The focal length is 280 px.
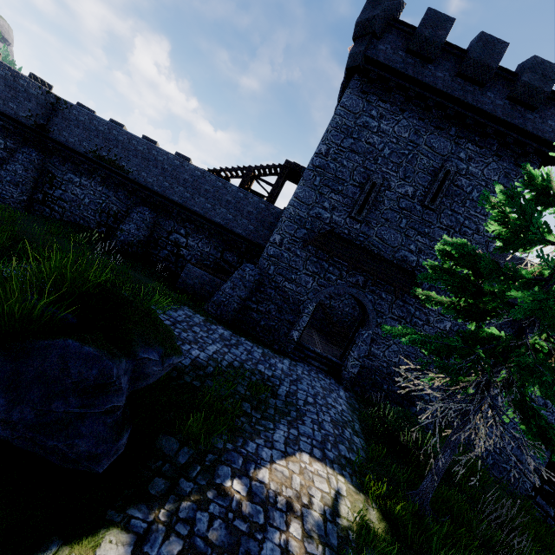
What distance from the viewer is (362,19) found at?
1306 cm

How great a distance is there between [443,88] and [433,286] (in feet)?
30.1

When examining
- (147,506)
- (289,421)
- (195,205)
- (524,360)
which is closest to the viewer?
(147,506)

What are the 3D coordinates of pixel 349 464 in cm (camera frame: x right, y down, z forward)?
(176, 460, 684)

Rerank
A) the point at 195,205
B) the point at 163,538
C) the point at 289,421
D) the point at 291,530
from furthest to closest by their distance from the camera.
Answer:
the point at 195,205, the point at 289,421, the point at 291,530, the point at 163,538

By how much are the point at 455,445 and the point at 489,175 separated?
12.8 meters

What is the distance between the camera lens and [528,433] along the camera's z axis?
5.38 m

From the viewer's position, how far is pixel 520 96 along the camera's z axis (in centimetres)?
1233

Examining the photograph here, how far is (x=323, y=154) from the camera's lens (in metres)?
13.7

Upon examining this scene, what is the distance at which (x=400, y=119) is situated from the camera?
1345 centimetres

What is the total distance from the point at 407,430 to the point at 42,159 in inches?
992

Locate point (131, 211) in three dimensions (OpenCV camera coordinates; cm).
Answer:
(-952, -432, 1808)

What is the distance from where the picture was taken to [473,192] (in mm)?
13297

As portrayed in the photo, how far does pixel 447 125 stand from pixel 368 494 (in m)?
15.4

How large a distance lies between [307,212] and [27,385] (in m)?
12.4

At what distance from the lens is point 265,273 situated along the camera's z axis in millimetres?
14016

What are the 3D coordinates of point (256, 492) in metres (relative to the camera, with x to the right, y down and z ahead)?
(-0.35, 3.57, 4.62)

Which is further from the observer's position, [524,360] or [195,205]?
[195,205]

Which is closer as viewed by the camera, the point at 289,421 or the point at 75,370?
the point at 75,370

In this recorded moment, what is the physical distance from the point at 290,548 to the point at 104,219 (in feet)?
65.2

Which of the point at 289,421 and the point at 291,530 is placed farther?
the point at 289,421

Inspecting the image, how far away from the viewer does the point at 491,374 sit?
5.88 meters

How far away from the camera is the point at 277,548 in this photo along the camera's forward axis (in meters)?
3.86
